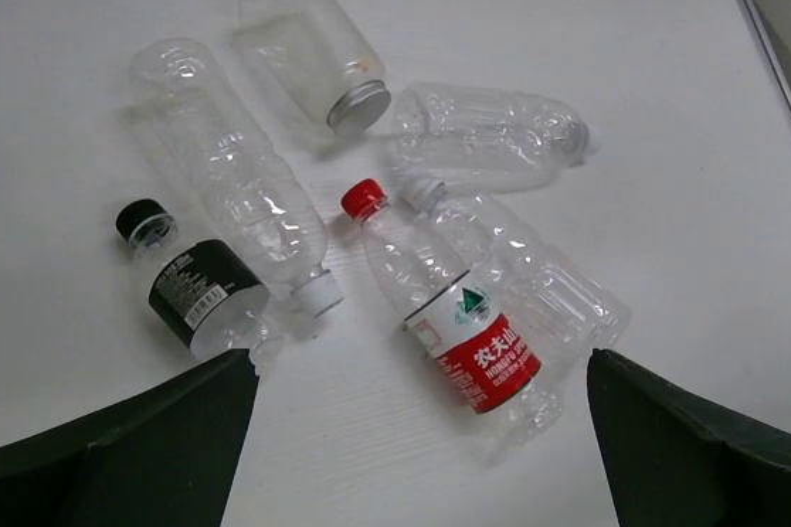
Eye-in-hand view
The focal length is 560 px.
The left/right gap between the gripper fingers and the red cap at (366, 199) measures 4.8 cm to the left.
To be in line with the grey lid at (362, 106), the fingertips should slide 5.3 cm to the left.
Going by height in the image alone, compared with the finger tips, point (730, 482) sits lower.
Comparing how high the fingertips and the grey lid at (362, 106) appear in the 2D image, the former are lower.
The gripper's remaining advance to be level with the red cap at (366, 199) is 23.4 cm.
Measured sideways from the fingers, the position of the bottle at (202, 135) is 15.9 cm to the left.
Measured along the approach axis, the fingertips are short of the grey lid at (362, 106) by 29.7 cm.
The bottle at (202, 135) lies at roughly 38.4 cm from the camera.
